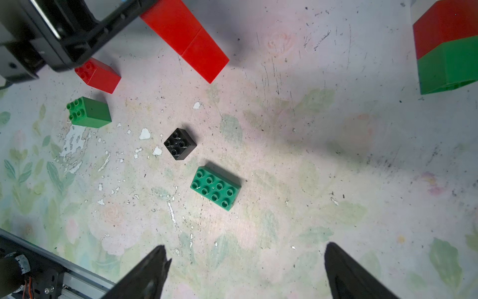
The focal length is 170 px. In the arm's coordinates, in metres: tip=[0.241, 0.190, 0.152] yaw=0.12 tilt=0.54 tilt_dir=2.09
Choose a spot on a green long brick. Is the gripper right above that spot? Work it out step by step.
Green long brick: pixel (88, 111)
Where the gripper would land: (266, 197)
Gap right in the image ≈ -0.274 m
Gap up in the image ≈ 0.119 m
Image right, in the arm's axes = (cos(yaw), sin(yaw)) = (cos(0.12), sin(0.12)) = (0.993, 0.120)
Image up, in the arm's axes = (-sin(yaw), cos(yaw)) = (-0.120, 0.993)
Move = gap right × image right + gap up × image up = -0.274 × (0.993, 0.120) + 0.119 × (-0.120, 0.993) = (-0.286, 0.085) m
Goal = tip + move = (0.241, 0.190) + (-0.286, 0.085) = (-0.045, 0.275) m
Distance to move = √((-0.286)² + 0.085²) = 0.298 m
Lined up (within 0.02 m)? 0.298 ≥ 0.02, so no
